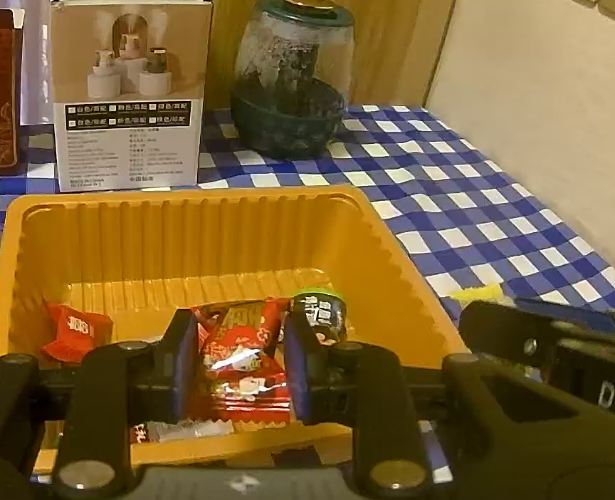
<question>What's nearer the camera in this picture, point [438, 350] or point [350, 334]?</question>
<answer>Point [438, 350].</answer>
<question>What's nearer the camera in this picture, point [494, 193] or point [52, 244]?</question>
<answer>Point [52, 244].</answer>
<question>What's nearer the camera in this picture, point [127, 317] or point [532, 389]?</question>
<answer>Point [532, 389].</answer>
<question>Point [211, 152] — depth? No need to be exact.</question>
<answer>56 cm.</answer>
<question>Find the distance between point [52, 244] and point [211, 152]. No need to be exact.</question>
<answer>24 cm.</answer>
